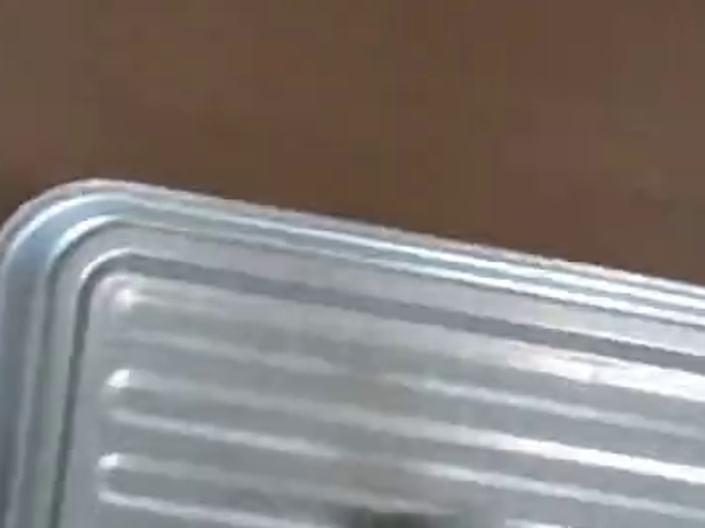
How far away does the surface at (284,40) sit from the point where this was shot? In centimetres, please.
17.7
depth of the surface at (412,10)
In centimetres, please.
17.6
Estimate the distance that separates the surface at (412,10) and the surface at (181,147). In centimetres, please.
6.1
